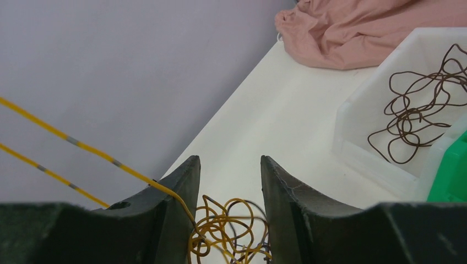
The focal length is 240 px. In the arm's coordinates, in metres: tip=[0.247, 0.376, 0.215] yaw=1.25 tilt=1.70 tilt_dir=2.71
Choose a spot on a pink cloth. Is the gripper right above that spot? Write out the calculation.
Pink cloth: at (342, 34)
Going straight down, the gripper lands at: (350, 261)
Gap right in the image ≈ 0.141 m, ignoring height (the point only appears left of the landing spot because of the viewpoint)
Gap up in the image ≈ 0.371 m
Image right, in the arm's axes = (cos(yaw), sin(yaw)) = (cos(1.25), sin(1.25)) = (0.315, 0.949)
Image up, in the arm's axes = (-sin(yaw), cos(yaw)) = (-0.949, 0.315)
Move = gap right × image right + gap up × image up = 0.141 × (0.315, 0.949) + 0.371 × (-0.949, 0.315) = (-0.308, 0.251) m
Goal = tip + move = (0.247, 0.376) + (-0.308, 0.251) = (-0.061, 0.627) m
Distance to move = √((-0.308)² + 0.251²) = 0.397 m
Lined up (within 0.02 m)? 0.397 ≥ 0.02, so no
